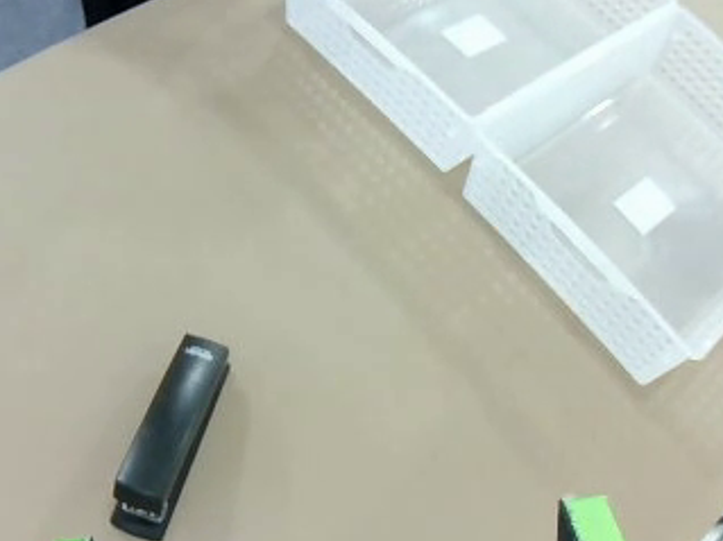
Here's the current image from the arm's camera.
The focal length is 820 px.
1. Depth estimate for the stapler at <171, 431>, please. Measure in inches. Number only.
17.0
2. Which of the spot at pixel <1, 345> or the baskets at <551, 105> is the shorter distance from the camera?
spot at pixel <1, 345>
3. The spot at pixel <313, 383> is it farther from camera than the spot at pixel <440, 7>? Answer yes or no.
no
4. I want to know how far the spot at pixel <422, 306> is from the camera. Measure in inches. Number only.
22.0
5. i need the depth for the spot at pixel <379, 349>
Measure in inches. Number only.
21.1
